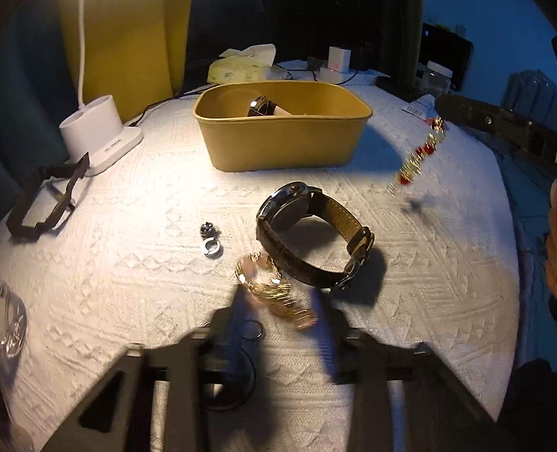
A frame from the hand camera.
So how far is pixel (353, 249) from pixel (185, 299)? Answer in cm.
~11.0 centimetres
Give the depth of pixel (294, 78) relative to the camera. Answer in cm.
~42.7 centimetres
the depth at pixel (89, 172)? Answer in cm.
~20.1 centimetres
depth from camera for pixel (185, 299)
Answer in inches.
~4.9 inches
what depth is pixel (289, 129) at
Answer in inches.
~6.6 inches
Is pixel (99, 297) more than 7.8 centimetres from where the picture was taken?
yes
